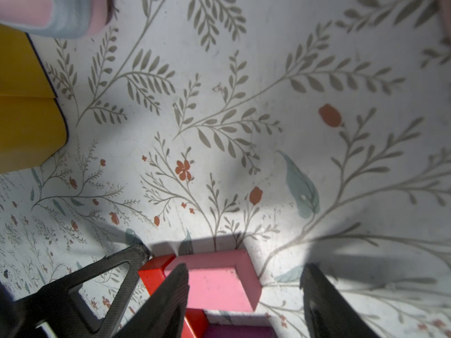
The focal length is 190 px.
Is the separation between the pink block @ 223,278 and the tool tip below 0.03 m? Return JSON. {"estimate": true}
